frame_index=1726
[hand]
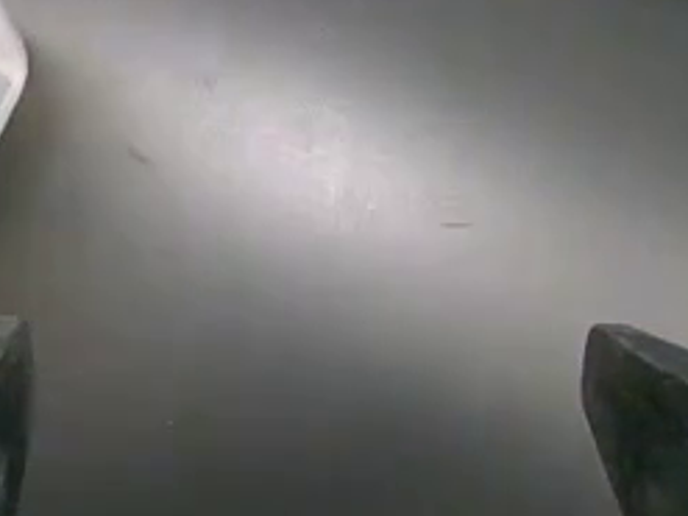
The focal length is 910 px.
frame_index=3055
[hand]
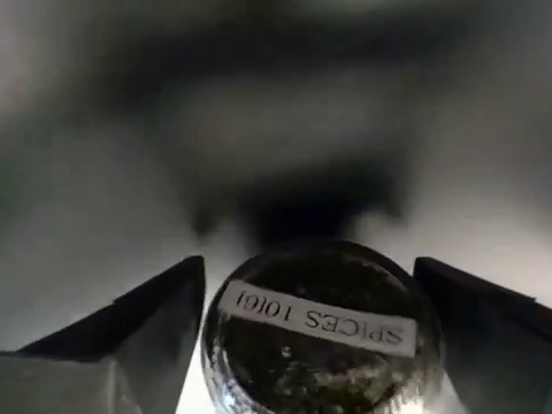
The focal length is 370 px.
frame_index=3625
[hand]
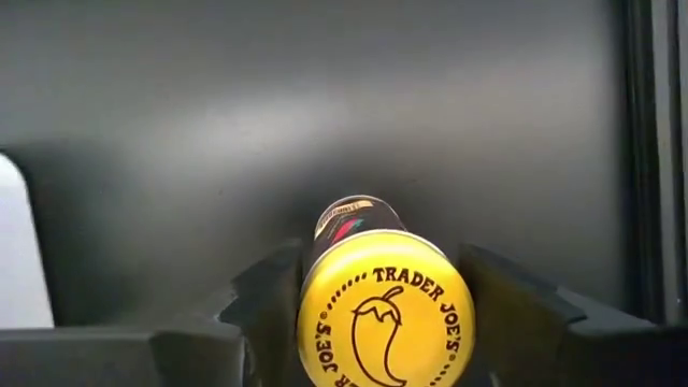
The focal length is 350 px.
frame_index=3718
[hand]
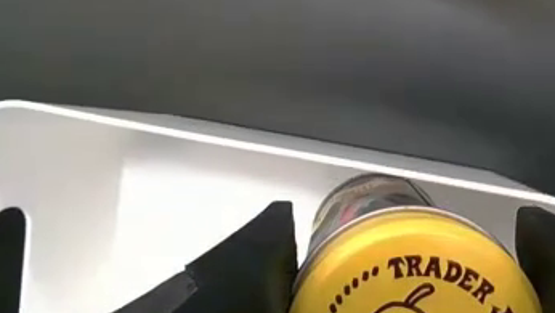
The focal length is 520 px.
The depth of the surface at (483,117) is 19.8 cm.
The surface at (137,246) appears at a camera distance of 24.9 cm.
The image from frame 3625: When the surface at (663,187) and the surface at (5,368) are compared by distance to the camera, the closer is the surface at (5,368).
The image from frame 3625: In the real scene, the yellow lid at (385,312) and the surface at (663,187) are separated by 20.7 cm, point to point.
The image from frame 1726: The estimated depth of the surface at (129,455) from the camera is 28.9 cm.
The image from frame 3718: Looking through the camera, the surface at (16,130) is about 18.5 cm away.
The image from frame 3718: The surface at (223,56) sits 22.9 cm from the camera.
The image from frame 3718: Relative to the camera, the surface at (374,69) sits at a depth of 20.9 cm.
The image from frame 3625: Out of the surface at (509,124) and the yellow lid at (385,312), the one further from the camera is the surface at (509,124).
